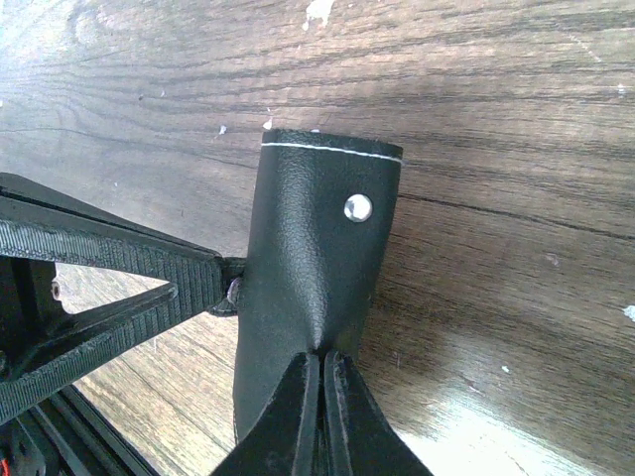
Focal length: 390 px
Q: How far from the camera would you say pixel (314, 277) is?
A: I'd say 0.090 meters.
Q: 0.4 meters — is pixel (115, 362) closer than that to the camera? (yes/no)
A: yes
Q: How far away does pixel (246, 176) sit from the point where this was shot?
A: 0.193 meters from the camera.
